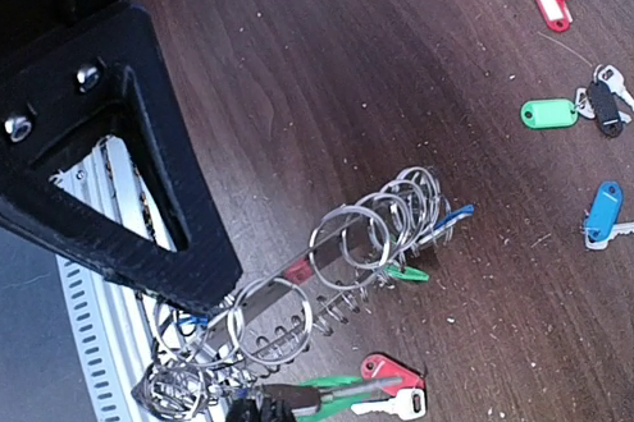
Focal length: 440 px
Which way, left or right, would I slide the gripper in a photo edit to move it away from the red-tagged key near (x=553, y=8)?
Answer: Left
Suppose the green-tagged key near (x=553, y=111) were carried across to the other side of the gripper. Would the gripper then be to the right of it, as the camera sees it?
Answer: Yes
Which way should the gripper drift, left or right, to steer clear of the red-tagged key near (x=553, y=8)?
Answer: Left
